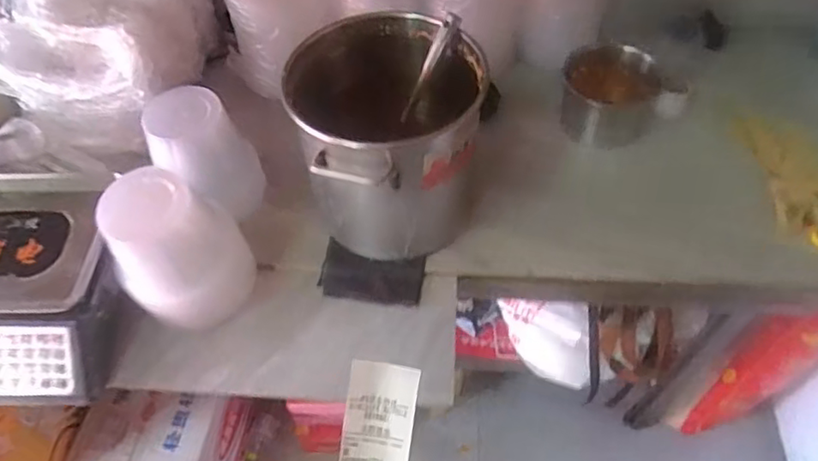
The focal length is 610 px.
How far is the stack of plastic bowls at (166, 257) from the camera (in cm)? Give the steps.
Edges: (101, 192), (242, 305)
True span ~ 23.9 cm
Span in pixels = sqrt((242 - 101)**2 + (305 - 192)**2) = 181 px
Depth = focal length * true span / span in pixels = 610 * 23.9 / 181 = 80.5 cm
